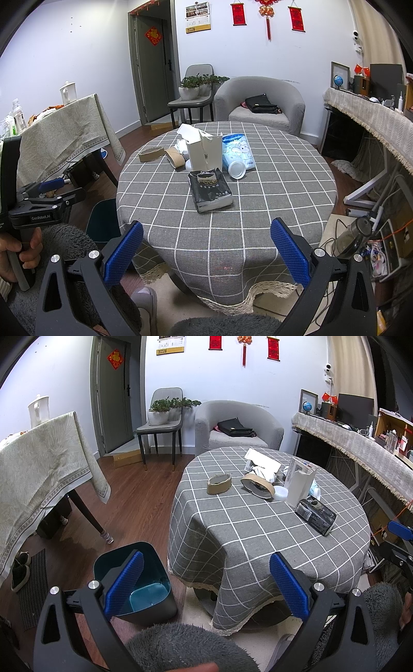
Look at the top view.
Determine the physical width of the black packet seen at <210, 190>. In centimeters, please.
That'd be about 5 cm.
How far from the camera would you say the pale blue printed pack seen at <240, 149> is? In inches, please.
Somewhere near 12 in.
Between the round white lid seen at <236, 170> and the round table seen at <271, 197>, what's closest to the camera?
The closer one is the round table.
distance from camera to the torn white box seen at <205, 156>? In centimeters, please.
It's about 26 cm away.
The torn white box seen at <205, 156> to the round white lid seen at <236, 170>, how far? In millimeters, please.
I'd say 61 mm.
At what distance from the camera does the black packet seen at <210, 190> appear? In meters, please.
I'd say 0.23 m.
